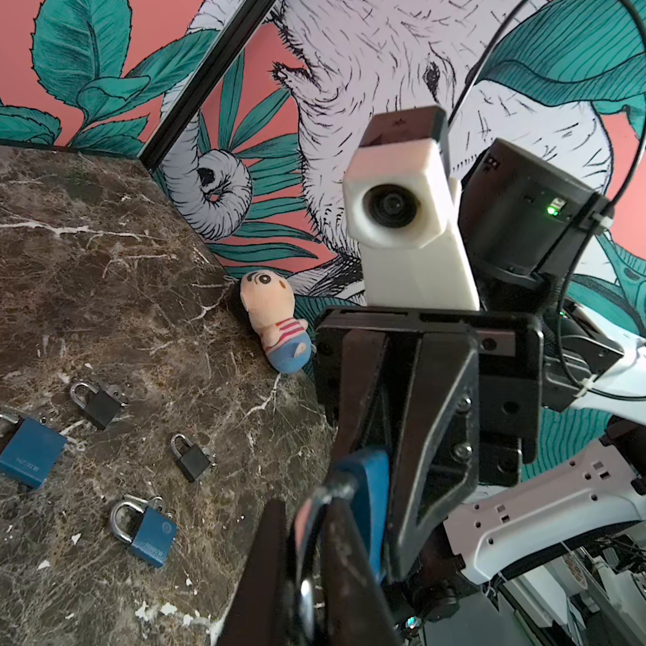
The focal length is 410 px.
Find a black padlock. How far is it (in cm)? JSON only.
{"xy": [101, 406], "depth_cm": 42.1}
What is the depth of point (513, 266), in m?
0.228
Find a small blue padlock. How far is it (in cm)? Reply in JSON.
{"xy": [31, 452], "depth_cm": 34.5}
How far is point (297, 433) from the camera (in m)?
0.637
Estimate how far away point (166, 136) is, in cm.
84.6
